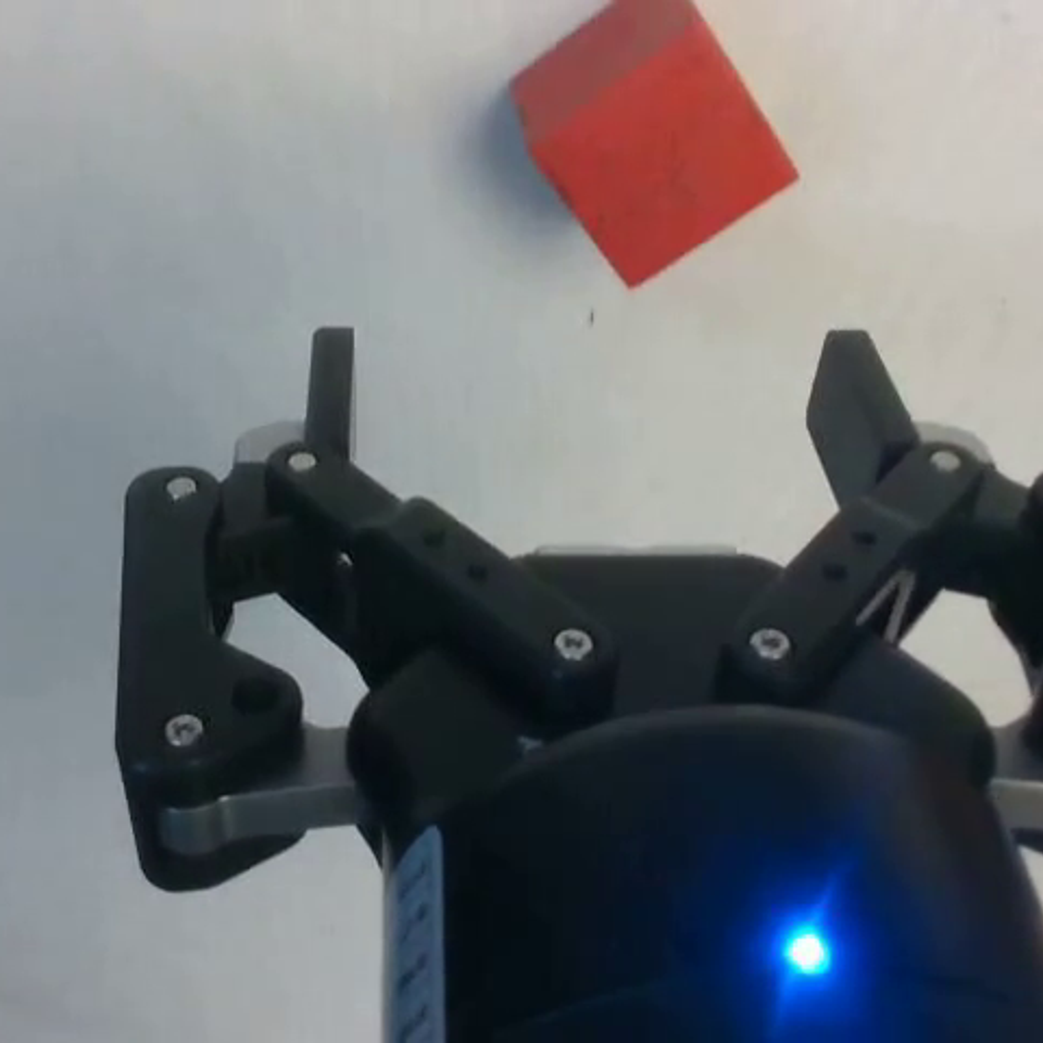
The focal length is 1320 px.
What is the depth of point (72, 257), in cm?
39.0
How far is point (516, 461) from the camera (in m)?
0.438
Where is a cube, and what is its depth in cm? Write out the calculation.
Location: (652, 133)
Opposite edges: (557, 190), (735, 69)
Span in the image = sqrt((735 - 557)^2 + (190 - 69)^2) = 215 px
Actual span: about 4.9 cm
Depth = focal length * actual span / span in the image = 1320 * 4.9 / 215 = 30.1 cm
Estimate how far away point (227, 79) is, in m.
0.360
